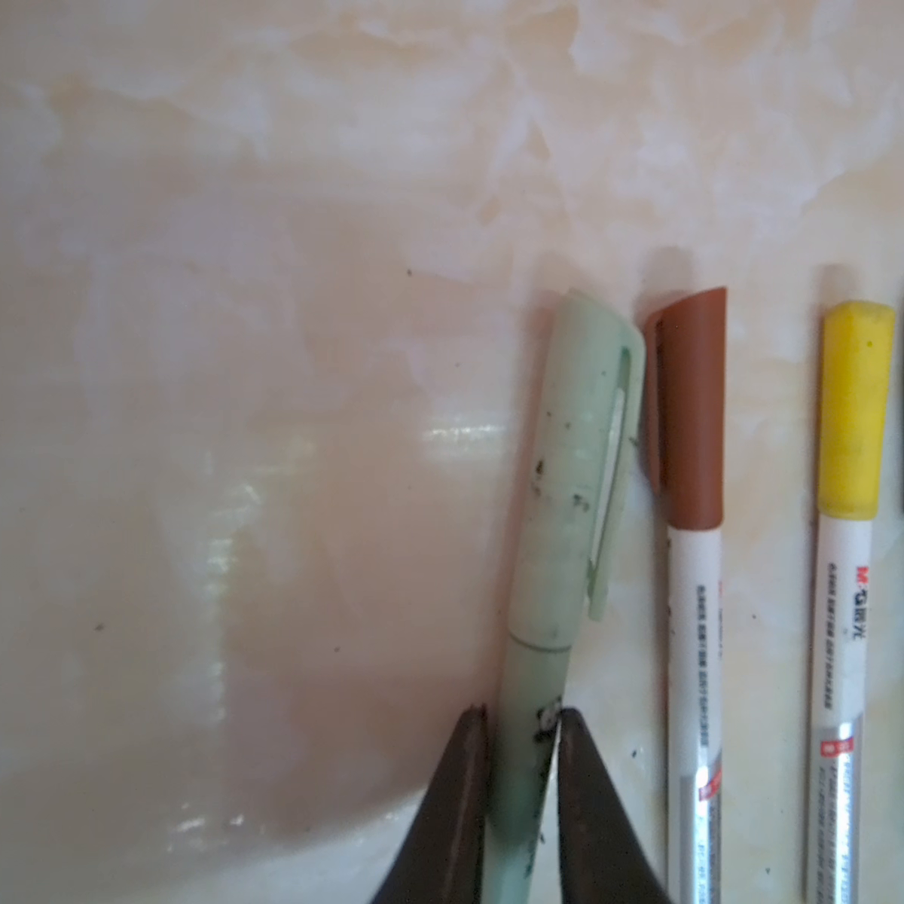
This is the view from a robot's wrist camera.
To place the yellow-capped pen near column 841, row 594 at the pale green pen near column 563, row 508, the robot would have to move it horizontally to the left in the image.
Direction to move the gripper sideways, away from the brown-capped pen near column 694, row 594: left.
